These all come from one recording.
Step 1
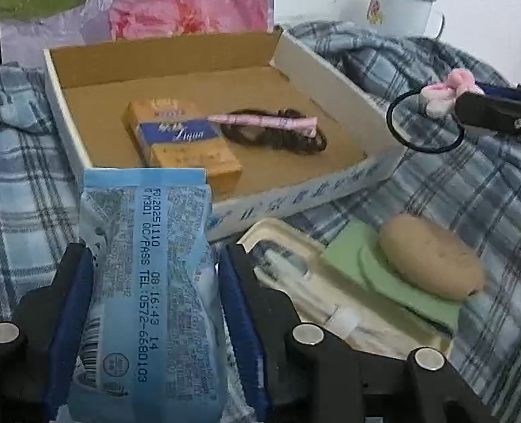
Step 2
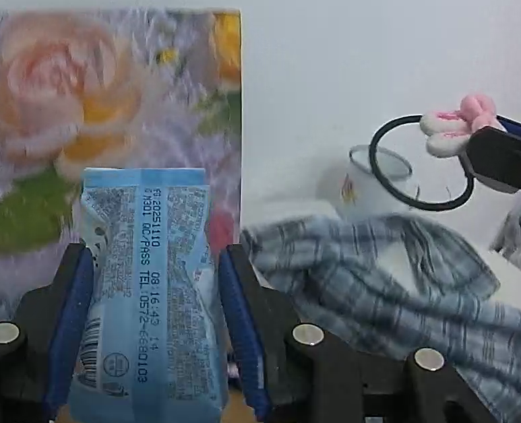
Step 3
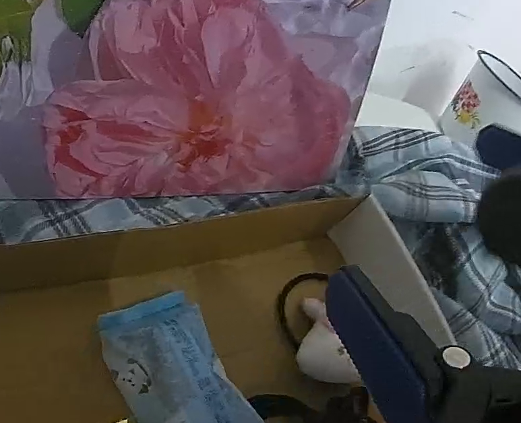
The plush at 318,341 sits 18.2 cm from the camera.
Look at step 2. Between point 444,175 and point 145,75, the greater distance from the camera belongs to point 444,175.
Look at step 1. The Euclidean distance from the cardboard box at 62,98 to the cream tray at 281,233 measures 16.4 cm.
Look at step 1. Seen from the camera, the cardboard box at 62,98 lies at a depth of 23.3 cm.
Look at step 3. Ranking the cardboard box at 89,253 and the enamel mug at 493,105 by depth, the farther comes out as the enamel mug.
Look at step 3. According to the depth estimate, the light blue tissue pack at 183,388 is 13.6 cm from the camera.
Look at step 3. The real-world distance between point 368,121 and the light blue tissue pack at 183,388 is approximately 31.7 cm.
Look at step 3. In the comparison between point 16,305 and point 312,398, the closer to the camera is point 16,305.
